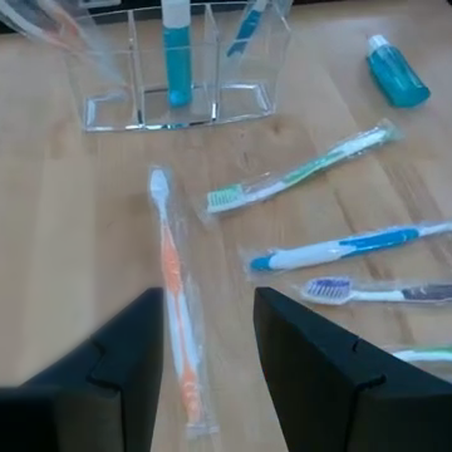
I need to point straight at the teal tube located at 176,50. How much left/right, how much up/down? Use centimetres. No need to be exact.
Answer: 1 centimeter left; 8 centimeters up
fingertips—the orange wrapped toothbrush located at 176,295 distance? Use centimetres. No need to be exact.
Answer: 16 centimeters
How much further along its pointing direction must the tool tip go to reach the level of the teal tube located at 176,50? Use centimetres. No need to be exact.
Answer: 28 centimeters
